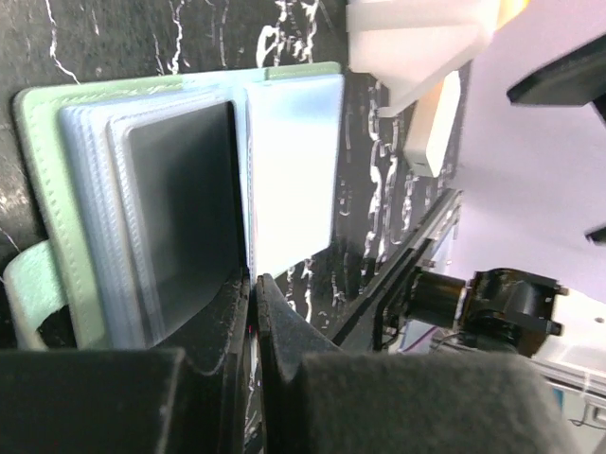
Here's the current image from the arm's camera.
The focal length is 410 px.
Is the surface at (462, 290) nearer to the point the photo was taken from than the surface at (315, 215)? -> No.
Tell me the distance between the camera and the surface at (66, 218). -> Roughly 4.3 in.
what depth is the surface at (472, 163) at -> Roughly 27.6 in.
Along the viewing direction, how far away is the surface at (84, 137)? -> Roughly 4.1 in.
Which one is deeper in the image, the surface at (353, 50) or the surface at (530, 136)? -> The surface at (530, 136).
how far is it the surface at (462, 290) to the surface at (315, 215) -> Roughly 12.3 in.
